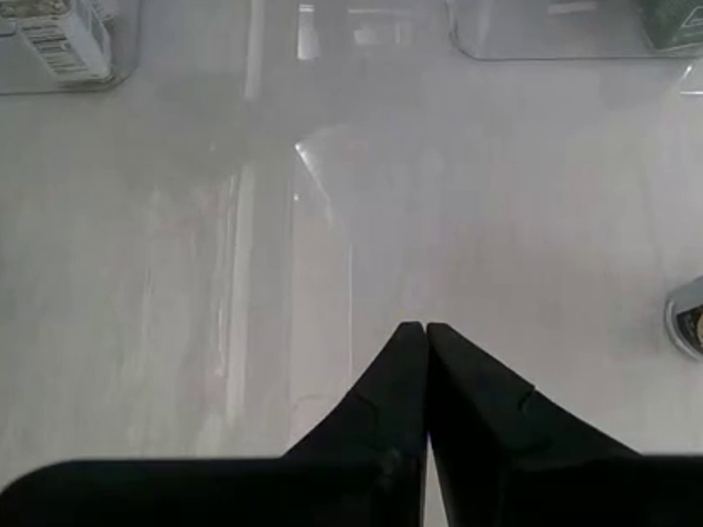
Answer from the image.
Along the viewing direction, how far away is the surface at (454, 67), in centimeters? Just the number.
43.7
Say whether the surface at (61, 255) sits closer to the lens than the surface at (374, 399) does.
no
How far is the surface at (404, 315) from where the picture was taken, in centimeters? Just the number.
37.0
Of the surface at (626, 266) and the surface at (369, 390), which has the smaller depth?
surface at (369, 390)
